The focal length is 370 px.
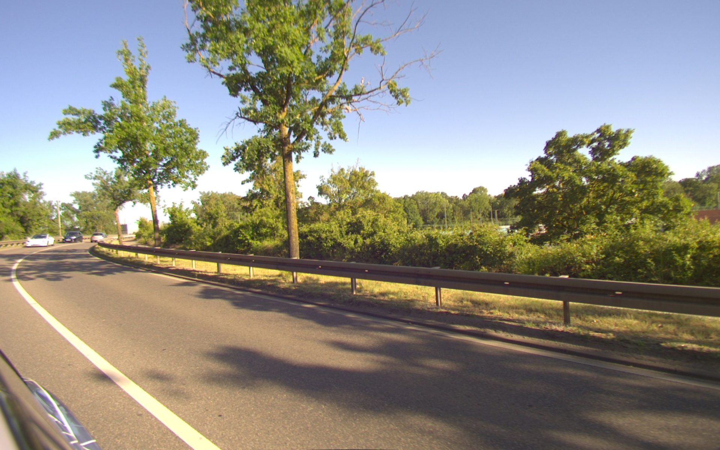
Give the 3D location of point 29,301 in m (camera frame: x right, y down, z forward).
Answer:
(-7.18, 1.67, 8.25)

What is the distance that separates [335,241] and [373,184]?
4638 millimetres

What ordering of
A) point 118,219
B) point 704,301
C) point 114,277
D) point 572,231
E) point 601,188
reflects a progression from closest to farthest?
point 704,301 < point 114,277 < point 601,188 < point 572,231 < point 118,219

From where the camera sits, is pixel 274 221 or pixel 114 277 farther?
pixel 274 221

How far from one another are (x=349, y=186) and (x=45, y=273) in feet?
41.4

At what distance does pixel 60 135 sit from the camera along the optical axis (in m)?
17.2

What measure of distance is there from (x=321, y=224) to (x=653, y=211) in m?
12.3

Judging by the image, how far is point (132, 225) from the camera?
172 ft

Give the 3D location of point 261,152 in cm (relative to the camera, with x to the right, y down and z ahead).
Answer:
(-254, -190, 1023)

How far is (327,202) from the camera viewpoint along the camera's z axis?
1835 cm

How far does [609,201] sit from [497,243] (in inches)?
345

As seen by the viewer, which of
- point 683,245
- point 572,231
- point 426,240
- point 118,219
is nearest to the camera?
point 683,245

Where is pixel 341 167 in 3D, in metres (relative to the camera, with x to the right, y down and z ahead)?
(-0.63, -2.59, 17.56)

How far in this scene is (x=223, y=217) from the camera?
34.2 m

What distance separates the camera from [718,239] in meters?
7.18

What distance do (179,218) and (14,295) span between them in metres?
19.0

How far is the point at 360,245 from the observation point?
1279cm

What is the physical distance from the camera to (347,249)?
44.0 feet

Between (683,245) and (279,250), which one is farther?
(279,250)

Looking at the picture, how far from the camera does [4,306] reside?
7.73 metres

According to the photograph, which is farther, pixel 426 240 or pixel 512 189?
pixel 512 189

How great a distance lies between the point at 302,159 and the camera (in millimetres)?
10210

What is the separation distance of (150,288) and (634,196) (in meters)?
15.5
